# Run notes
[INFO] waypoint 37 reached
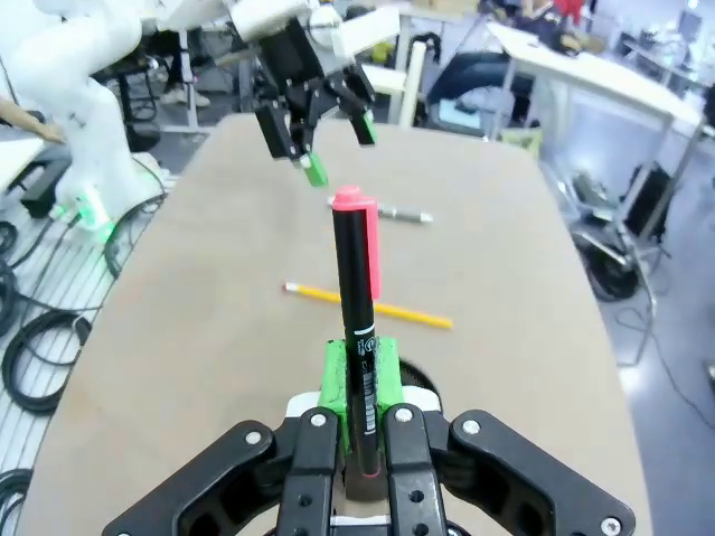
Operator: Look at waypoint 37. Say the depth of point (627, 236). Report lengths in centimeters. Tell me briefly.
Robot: Roughly 203.1 centimetres from the viewpoint.
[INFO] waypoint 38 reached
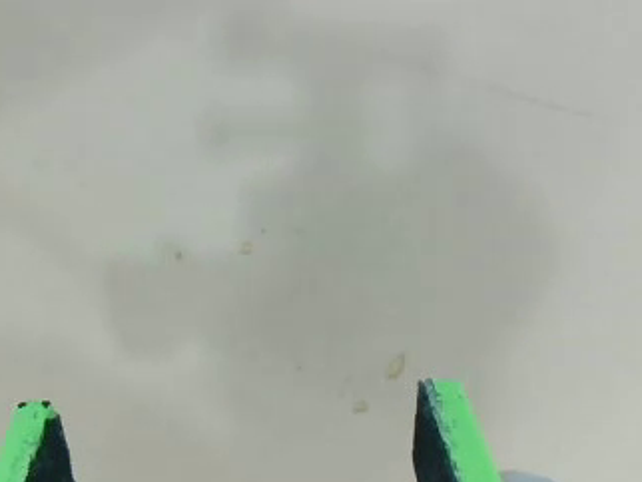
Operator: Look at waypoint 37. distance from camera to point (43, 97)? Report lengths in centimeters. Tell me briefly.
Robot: Roughly 44.3 centimetres from the viewpoint.
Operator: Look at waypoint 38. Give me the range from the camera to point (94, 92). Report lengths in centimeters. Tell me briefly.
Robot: Close to 26.3 centimetres.
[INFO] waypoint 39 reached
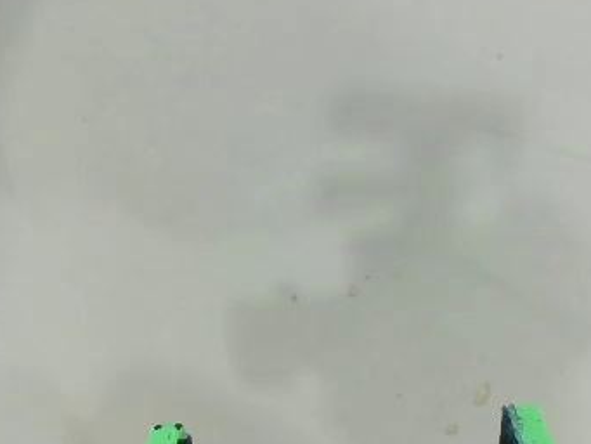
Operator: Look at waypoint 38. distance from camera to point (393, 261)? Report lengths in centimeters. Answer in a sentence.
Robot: The depth is 28.7 centimetres.
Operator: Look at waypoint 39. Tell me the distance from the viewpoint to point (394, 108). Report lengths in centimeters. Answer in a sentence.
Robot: The depth is 26.9 centimetres.
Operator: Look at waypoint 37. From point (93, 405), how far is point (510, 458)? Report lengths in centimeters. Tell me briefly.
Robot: approx 38.0 centimetres
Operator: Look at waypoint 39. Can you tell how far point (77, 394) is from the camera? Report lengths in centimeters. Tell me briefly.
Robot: Around 29.8 centimetres.
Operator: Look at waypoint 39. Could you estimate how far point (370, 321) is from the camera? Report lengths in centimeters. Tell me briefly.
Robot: Somewhere near 28.0 centimetres.
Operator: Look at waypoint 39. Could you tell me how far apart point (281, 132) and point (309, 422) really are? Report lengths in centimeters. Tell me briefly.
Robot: Somewhere around 13.5 centimetres.
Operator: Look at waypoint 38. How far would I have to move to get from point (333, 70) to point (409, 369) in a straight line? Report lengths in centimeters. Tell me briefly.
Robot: 12.5 centimetres or so.
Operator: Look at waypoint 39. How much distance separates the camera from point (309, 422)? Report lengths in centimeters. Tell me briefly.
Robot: Somewhere near 28.8 centimetres.
